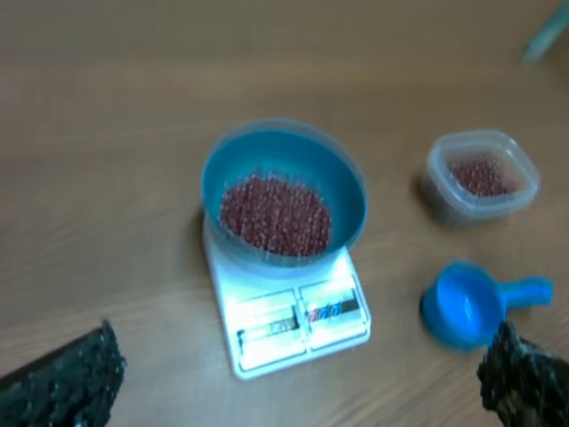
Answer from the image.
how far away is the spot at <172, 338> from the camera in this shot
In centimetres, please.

38.1 centimetres.

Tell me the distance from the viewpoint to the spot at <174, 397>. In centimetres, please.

35.4 centimetres.

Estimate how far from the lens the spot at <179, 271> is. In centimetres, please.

41.9 centimetres.

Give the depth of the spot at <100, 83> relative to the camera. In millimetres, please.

539 millimetres.

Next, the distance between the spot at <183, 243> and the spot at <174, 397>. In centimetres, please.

15.8 centimetres.

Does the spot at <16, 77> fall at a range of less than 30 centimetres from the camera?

Nope.

